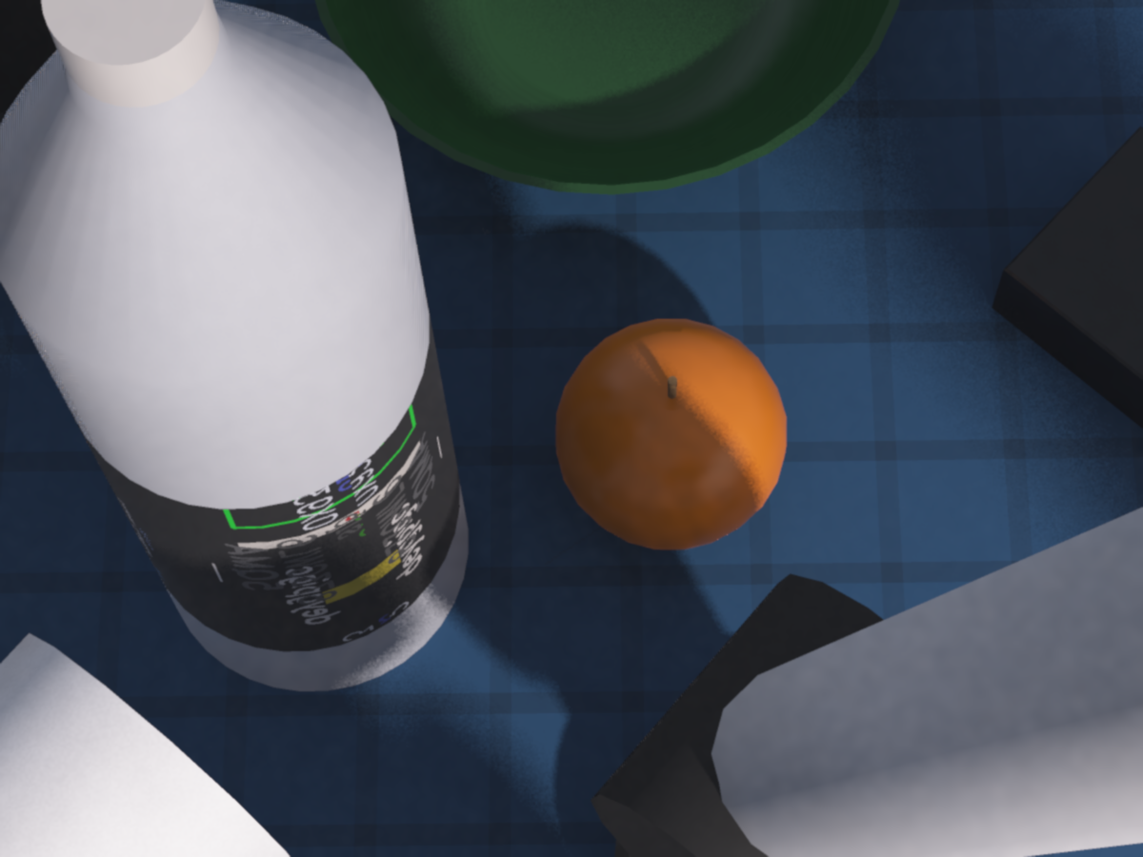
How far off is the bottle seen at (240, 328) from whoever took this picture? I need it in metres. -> 0.532m
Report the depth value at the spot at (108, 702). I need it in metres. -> 0.501m
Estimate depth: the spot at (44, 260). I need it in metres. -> 0.531m
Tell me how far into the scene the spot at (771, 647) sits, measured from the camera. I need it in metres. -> 0.603m
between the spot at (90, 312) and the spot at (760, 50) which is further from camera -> The spot at (760, 50)
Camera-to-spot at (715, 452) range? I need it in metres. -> 0.719m
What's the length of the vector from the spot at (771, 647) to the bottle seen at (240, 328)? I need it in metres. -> 0.149m
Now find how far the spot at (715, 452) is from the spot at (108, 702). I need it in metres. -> 0.256m
